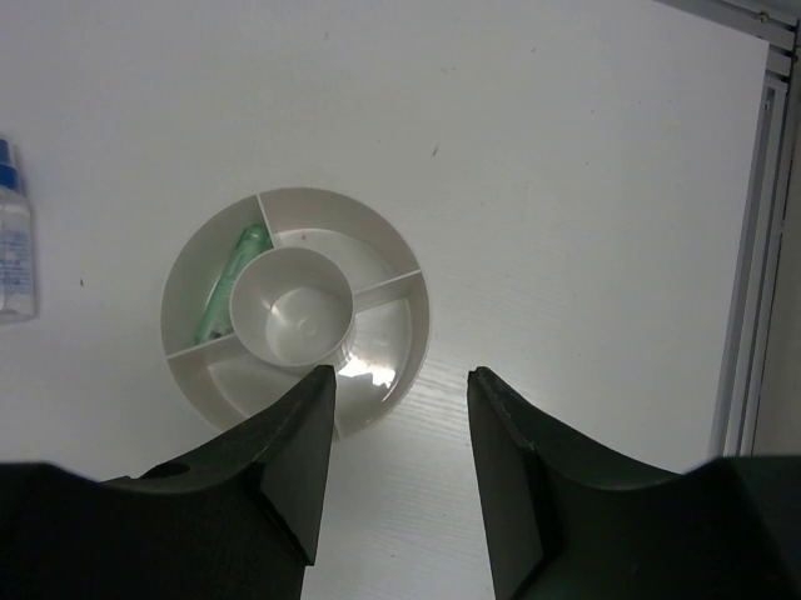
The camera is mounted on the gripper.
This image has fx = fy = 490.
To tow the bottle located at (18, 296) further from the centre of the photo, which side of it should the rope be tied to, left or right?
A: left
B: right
A
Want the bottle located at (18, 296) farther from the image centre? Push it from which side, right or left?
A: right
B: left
A
